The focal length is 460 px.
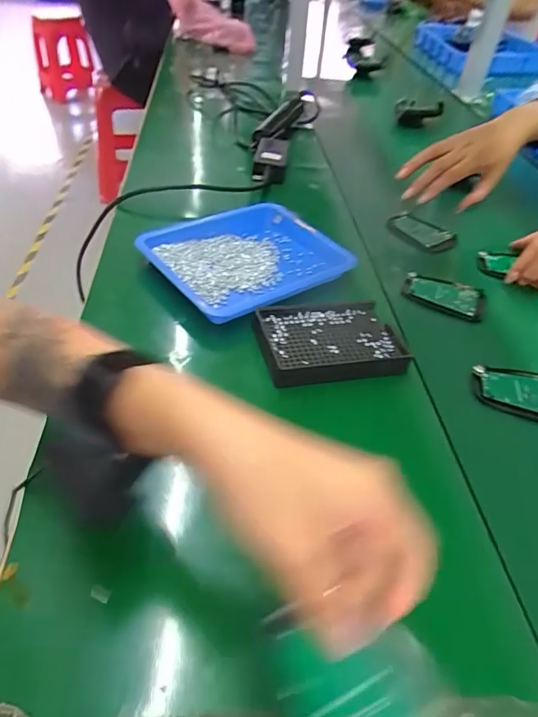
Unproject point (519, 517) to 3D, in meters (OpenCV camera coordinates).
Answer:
(0.307, 0.196, 0.573)

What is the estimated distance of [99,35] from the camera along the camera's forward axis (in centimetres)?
171.6

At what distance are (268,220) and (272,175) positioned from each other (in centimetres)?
18.0

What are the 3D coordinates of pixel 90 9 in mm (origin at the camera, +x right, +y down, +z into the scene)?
(-671, -1297, 1728)

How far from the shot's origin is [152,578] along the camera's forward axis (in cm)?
36.6

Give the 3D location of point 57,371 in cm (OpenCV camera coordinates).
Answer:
(-11.7, 0.7, 24.5)

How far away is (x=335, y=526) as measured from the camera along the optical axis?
185 millimetres

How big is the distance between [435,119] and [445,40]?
775 millimetres

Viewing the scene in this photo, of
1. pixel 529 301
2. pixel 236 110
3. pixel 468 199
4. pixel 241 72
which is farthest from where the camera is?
pixel 241 72

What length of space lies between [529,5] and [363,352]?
7.044 feet

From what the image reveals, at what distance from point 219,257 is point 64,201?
223.1 cm

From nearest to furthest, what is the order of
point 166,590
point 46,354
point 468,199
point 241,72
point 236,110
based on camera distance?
point 46,354
point 166,590
point 468,199
point 236,110
point 241,72

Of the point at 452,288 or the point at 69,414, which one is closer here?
the point at 69,414

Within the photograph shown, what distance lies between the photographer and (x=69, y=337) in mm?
254

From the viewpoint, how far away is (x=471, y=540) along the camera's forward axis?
22.64 inches

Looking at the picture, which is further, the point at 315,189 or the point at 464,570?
the point at 315,189

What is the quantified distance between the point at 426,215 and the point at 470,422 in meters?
0.327

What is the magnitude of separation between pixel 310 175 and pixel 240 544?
0.710 m

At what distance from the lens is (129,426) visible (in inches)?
8.82

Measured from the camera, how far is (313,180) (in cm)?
77.2

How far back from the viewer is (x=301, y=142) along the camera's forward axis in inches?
35.98

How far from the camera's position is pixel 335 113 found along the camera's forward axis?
119.3 cm

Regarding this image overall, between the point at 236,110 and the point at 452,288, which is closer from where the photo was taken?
the point at 452,288
